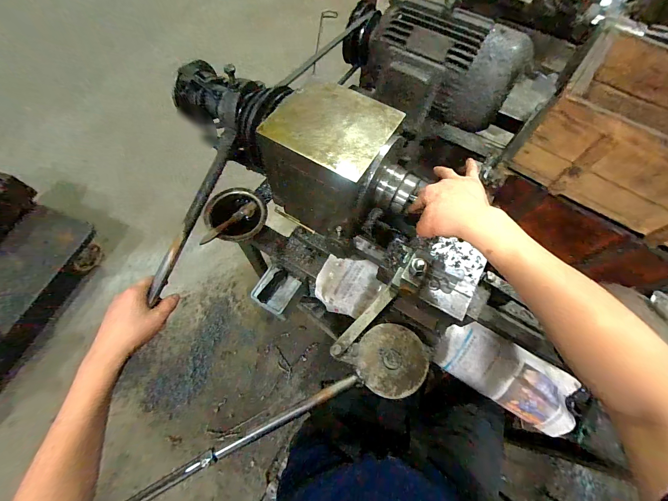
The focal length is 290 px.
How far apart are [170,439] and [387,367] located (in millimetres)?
1152

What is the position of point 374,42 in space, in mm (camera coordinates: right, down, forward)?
(88, -456, 641)

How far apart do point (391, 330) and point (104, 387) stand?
36.8 cm

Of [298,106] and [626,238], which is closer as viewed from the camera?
[298,106]

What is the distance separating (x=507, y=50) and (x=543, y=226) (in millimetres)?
353

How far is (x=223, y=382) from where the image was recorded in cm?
120.2

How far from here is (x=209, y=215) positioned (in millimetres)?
636

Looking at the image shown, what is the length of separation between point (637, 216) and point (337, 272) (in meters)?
0.531

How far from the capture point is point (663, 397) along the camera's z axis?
214 millimetres

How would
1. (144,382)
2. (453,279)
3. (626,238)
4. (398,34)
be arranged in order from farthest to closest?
1. (144,382)
2. (398,34)
3. (626,238)
4. (453,279)

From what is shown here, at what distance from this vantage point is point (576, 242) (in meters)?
0.586

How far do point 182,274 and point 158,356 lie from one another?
353 millimetres

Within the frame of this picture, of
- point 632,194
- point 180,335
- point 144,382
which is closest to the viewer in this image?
point 632,194

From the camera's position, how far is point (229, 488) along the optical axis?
107.4 centimetres

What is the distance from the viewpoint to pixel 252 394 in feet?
3.851

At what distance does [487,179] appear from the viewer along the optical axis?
1.812 ft

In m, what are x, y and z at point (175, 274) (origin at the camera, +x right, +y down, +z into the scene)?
(-0.697, 0.105, 1.283)

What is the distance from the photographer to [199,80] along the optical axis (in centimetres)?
51.8

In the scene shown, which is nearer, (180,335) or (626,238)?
(626,238)

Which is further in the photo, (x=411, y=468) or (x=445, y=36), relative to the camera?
(x=445, y=36)

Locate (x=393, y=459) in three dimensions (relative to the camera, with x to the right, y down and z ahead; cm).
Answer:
(9.3, 32.4, 45.4)

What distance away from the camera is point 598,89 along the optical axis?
0.577 m

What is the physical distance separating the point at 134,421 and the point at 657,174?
1.619 metres
